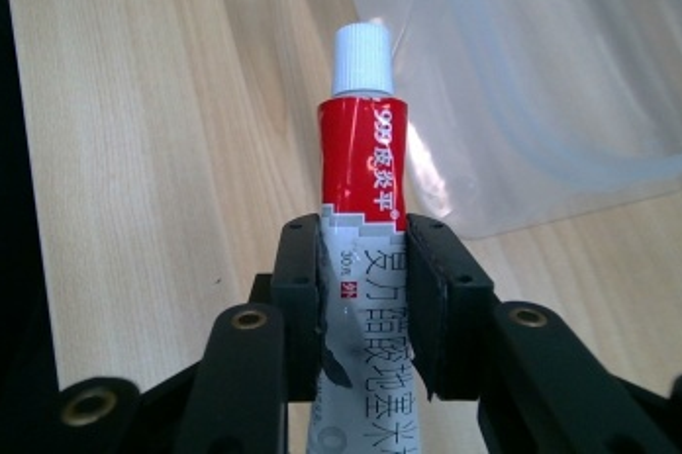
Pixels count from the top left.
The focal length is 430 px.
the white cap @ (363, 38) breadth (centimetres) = 1.3
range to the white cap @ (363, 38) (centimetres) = 9.7
